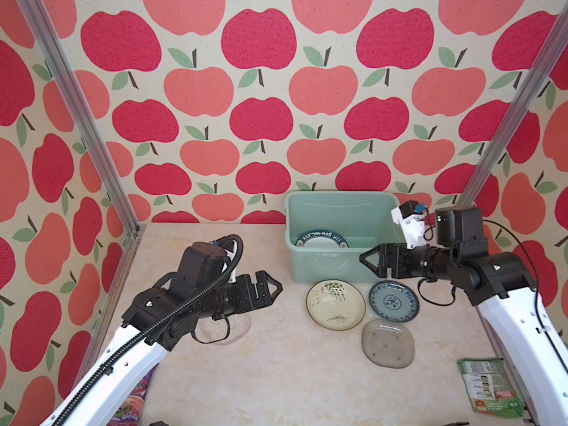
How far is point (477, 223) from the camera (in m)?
0.519
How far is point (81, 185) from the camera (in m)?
0.968
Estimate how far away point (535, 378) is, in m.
0.430
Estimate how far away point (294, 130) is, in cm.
99.9
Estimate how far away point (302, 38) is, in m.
0.829
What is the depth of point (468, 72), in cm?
87.5
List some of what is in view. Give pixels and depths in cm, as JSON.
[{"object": "green snack bag", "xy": [494, 380], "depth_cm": 85.8}]
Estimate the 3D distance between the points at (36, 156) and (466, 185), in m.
1.245
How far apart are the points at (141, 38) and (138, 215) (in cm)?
60.0
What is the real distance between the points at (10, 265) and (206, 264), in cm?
49.3
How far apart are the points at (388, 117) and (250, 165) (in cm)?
44.0
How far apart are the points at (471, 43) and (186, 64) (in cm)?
71.7
